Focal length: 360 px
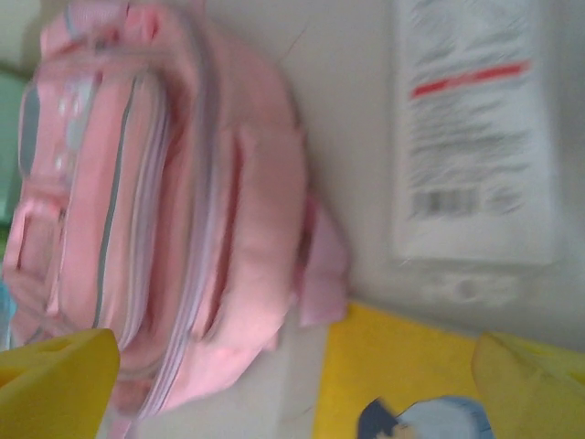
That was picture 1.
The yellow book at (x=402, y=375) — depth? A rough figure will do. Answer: About 183 mm.
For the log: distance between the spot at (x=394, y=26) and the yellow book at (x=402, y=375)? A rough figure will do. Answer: About 199 mm.
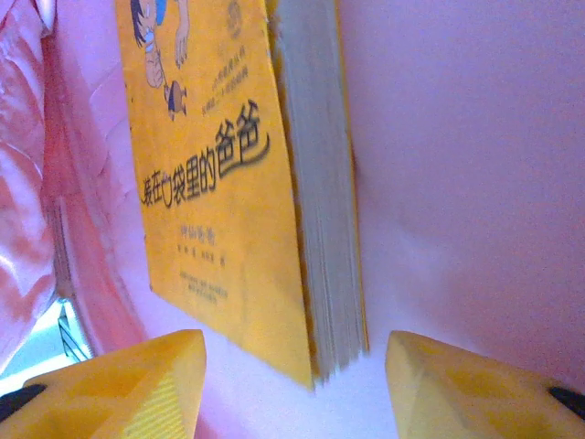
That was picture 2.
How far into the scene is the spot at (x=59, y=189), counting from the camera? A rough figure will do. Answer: About 251 mm.
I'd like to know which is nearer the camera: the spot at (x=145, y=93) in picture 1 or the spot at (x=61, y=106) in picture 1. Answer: The spot at (x=145, y=93) in picture 1.
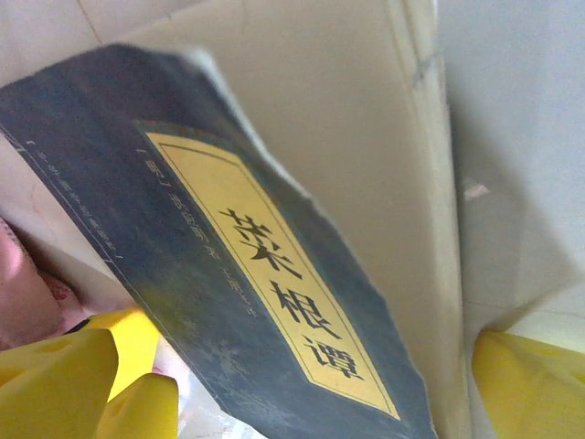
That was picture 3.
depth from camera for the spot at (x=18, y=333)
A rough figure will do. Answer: About 186 mm.
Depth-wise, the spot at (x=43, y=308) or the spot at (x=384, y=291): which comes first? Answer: The spot at (x=384, y=291).
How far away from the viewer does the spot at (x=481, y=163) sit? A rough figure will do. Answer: About 62 mm.
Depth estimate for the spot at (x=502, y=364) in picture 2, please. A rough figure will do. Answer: About 72 mm.
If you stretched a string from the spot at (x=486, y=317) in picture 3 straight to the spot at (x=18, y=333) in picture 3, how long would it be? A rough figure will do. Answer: About 218 mm.
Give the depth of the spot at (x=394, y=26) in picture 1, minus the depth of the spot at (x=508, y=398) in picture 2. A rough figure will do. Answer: 152 mm.
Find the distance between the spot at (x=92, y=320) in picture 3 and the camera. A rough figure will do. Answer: About 180 mm.
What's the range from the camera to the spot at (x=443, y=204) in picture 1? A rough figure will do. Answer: About 184 mm.
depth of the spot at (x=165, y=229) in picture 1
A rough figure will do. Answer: About 248 mm.
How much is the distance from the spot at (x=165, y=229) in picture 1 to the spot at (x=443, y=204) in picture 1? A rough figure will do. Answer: About 177 mm.
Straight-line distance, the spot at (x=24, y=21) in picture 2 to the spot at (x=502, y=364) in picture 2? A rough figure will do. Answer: About 314 mm.
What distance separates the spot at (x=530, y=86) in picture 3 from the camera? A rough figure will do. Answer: About 52 mm.
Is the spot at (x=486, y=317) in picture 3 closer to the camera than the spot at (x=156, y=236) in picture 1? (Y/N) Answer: Y.
